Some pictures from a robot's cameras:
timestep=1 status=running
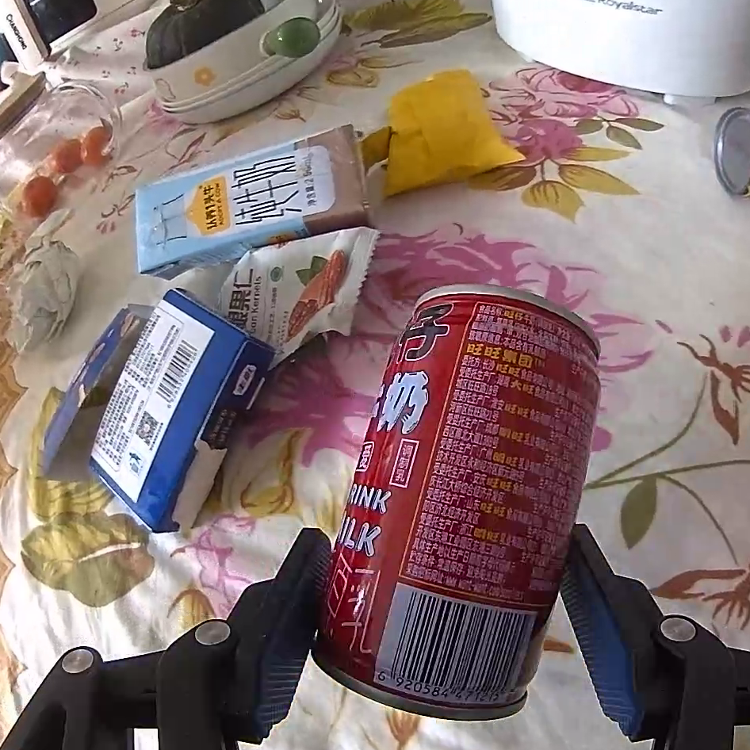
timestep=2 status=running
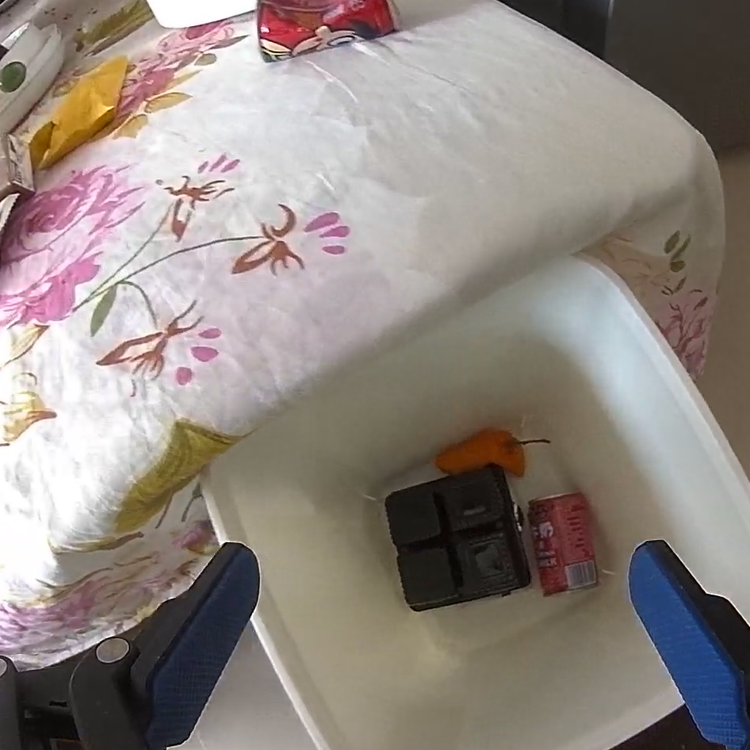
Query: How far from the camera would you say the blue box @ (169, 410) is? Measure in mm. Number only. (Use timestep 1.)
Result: 173
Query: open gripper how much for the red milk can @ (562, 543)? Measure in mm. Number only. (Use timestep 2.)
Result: 54
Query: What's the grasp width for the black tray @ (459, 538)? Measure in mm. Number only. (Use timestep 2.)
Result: 110
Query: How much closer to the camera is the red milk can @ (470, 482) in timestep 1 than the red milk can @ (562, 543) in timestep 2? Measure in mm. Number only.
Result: 308
